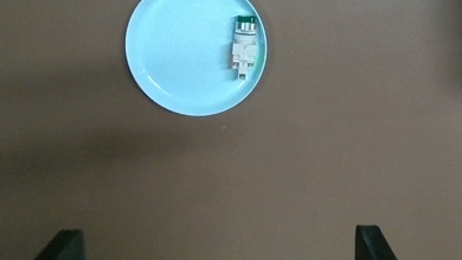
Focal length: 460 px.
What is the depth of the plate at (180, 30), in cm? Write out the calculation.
Real size: about 18.6 cm
Edges: (126, 46), (267, 46)
Size in pixels = 267 - 126 = 141 px
Depth = focal length * real size / size in pixels = 460 * 18.6 / 141 = 60.7 cm
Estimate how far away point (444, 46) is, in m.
0.614
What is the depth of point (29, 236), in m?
0.682
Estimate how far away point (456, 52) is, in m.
0.616
